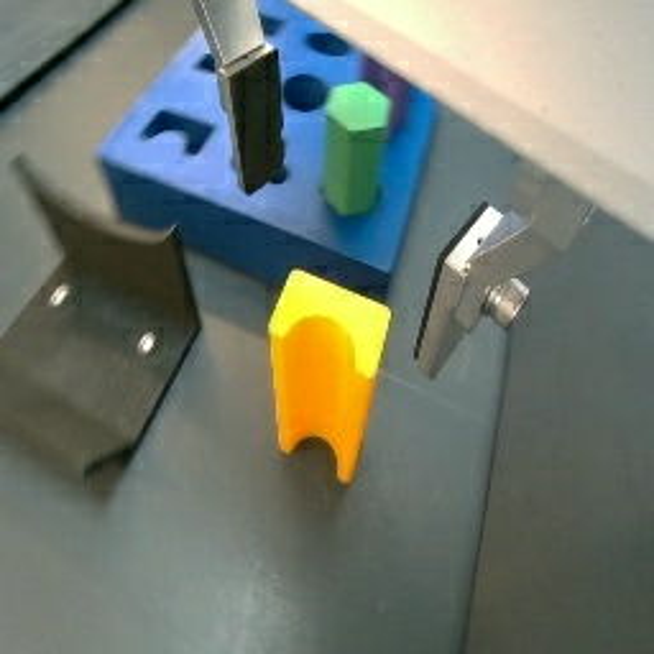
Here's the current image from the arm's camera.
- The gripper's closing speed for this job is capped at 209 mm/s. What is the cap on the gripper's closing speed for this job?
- The gripper's closing speed is capped at 209 mm/s.
- Tell me which of the green hexagonal peg at 356,149 and pixel 545,545 is more distant from the lens.
- the green hexagonal peg at 356,149
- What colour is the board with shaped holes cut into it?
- Blue
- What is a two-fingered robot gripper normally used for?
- It is used for grasping and moving objects.
- If I'm looking through this camera, how far away is pixel 31,77? No need to be exact. Spell it out.
- forty-one centimetres
- Find the distance between pixel 31,77 and the green hexagonal peg at 356,149. No need to be exact. Spell it out.
- thirty-eight centimetres
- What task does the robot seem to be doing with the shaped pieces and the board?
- It seems to be picking up shaped pieces and fitting them into matching holes in the board.
